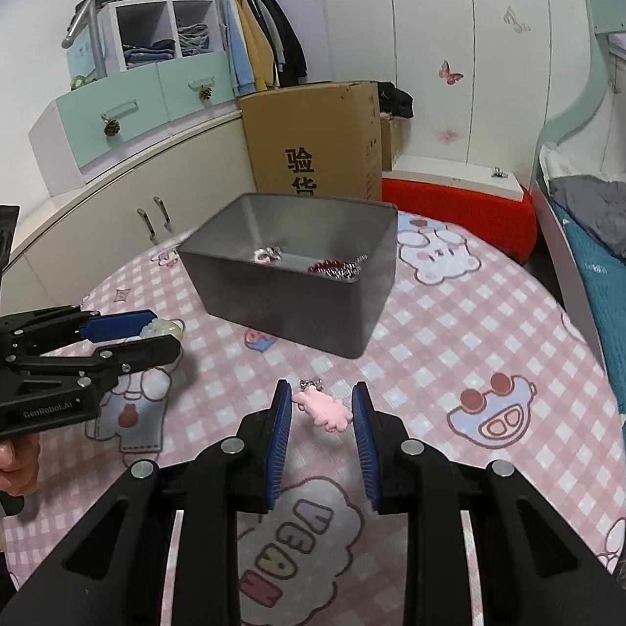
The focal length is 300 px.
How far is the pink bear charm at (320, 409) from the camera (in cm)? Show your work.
Physical size ≈ 1.4 cm
Edges: (314, 423), (328, 395)
Apparent size = √((328 − 314)² + (423 − 395)²) = 31 px
Depth = focal length × physical size ÷ apparent size = 300 × 1.4 ÷ 31 = 13.5 cm
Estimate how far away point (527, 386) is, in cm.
16.5
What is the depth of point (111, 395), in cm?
19.7
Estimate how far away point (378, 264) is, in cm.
18.3
